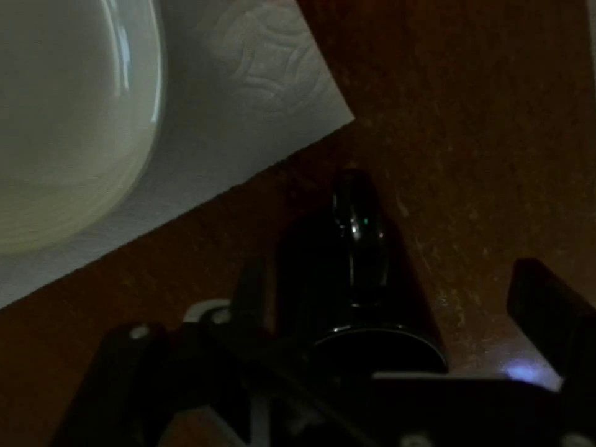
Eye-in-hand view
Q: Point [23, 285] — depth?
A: Looks like 0.29 metres.
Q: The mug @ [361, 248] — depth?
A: Looks like 0.19 metres.
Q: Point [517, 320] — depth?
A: Looks like 0.15 metres.
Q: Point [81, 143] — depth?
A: Looks like 0.23 metres.
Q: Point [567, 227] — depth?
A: Looks like 0.28 metres.
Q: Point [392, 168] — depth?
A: Looks like 0.25 metres.
